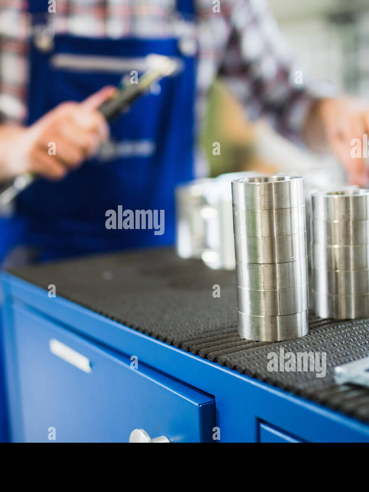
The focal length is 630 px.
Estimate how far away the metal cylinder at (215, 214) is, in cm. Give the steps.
Edges: (228, 173), (228, 269)
Actual size ≈ 17.1 cm
Size in the image = 269 - 173 = 96 px
Depth = focal length · actual size / size in the image = 630 · 17.1 / 96 = 112.2 cm
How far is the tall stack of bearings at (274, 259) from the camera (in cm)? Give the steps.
Edges: (268, 175), (275, 341)
Actual size ≈ 17.9 cm
Size in the image = √((275 - 268)² + (341 - 175)²) = 166 px
Depth = focal length · actual size / size in the image = 630 · 17.9 / 166 = 67.9 cm
